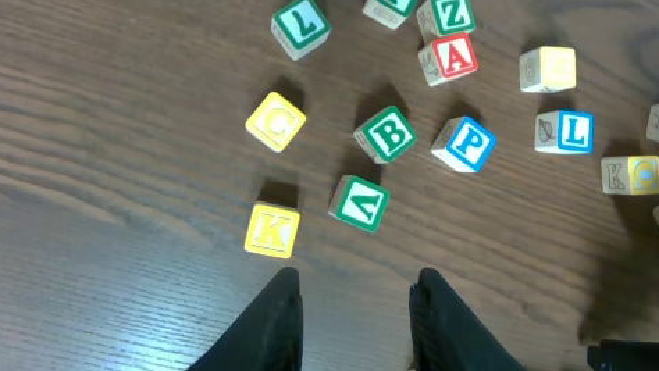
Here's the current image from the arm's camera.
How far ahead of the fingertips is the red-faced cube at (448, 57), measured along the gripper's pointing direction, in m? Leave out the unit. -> 0.246
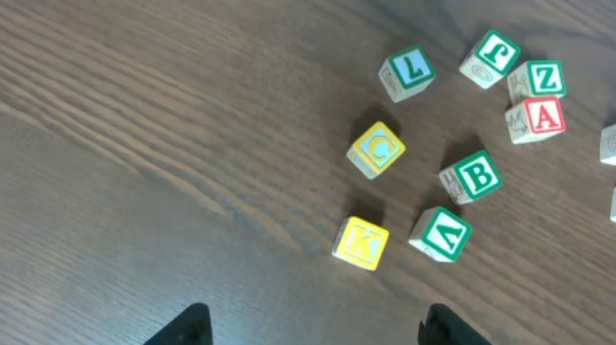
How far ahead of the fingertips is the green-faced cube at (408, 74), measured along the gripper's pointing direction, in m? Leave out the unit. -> 0.263
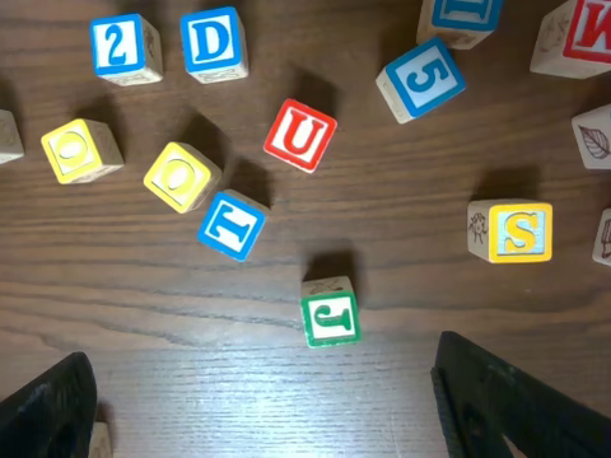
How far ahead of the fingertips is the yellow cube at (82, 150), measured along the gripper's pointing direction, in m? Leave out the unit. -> 0.158
